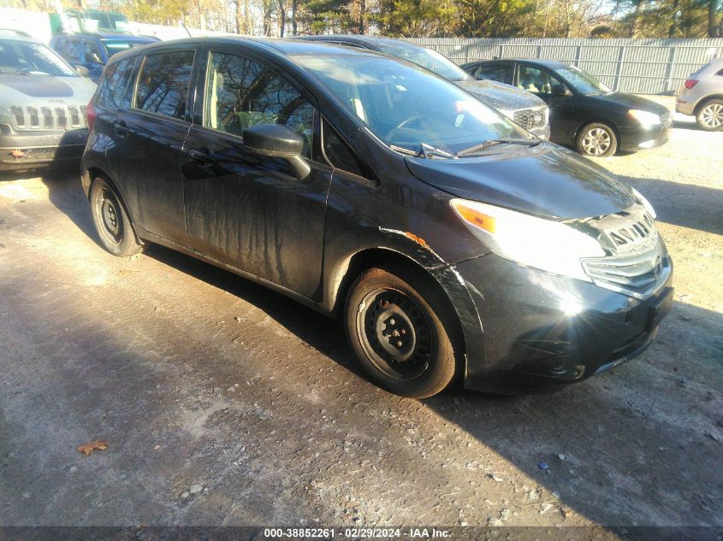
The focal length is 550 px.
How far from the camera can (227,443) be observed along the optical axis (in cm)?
269

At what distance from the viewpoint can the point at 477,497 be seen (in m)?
2.38

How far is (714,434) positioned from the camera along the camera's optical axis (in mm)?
2775

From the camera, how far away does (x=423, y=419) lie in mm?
2904

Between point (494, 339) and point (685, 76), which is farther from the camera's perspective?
point (685, 76)

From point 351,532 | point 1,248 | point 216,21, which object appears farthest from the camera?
point 216,21

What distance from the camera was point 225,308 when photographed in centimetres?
414

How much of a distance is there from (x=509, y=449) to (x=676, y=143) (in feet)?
33.7

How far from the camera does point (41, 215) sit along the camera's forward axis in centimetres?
642

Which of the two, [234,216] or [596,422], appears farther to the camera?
[234,216]

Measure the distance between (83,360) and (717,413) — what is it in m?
3.69

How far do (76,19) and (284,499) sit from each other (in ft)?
75.6

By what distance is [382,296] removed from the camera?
301cm

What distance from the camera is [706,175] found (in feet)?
26.7

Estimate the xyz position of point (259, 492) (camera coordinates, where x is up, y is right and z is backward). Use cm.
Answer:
(-97, -44, -239)

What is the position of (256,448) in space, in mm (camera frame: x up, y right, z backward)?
(-866, -512, -2664)

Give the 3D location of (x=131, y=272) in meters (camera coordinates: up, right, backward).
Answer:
(-0.02, -2.04, -4.85)

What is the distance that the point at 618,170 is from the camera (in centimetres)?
848

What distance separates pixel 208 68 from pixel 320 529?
3074 mm

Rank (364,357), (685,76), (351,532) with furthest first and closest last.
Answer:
(685,76)
(364,357)
(351,532)

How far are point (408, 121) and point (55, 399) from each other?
261 cm

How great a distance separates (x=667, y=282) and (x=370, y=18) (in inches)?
1265

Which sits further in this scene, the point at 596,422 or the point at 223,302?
the point at 223,302
